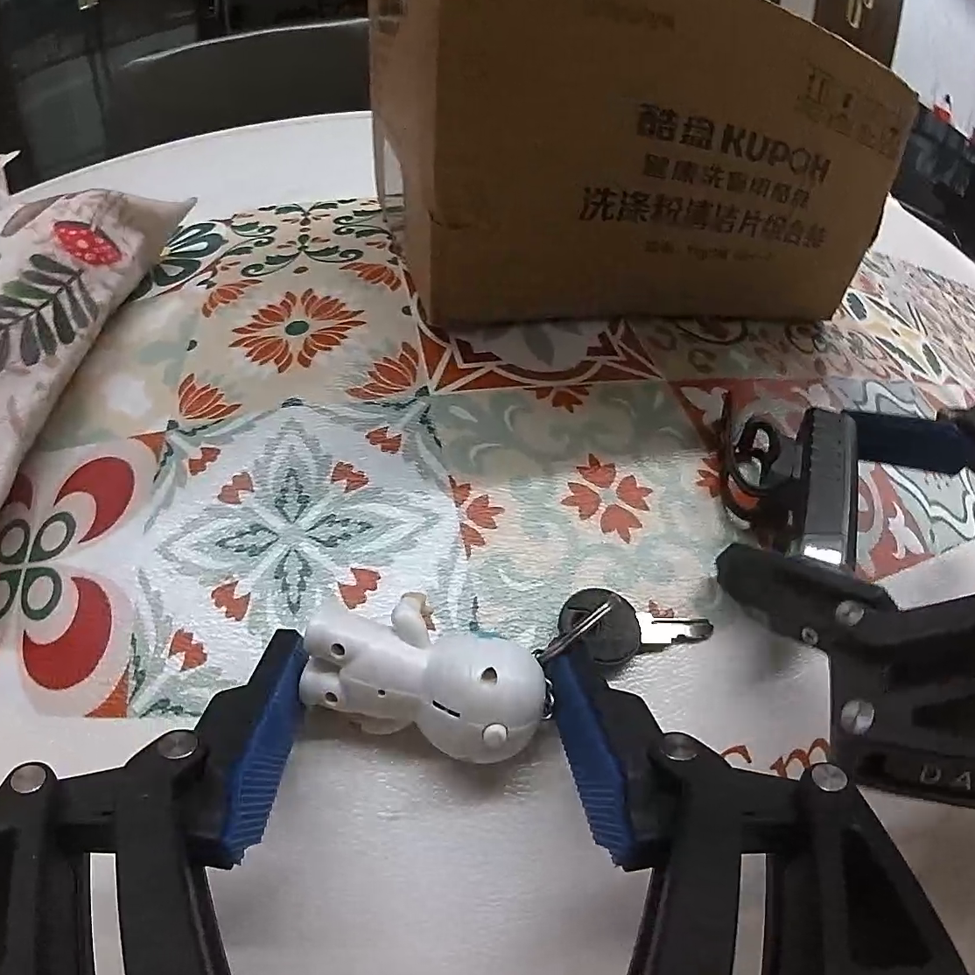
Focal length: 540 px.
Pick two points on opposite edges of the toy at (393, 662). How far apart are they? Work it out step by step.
Real size ~ 4.9 cm
Endpoints: (308, 625), (537, 725)
Apparent size = sqrt((537 - 308)**2 + (725 - 625)**2) = 250 px
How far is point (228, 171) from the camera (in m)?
0.340
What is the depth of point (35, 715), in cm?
10.8
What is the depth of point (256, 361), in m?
0.190
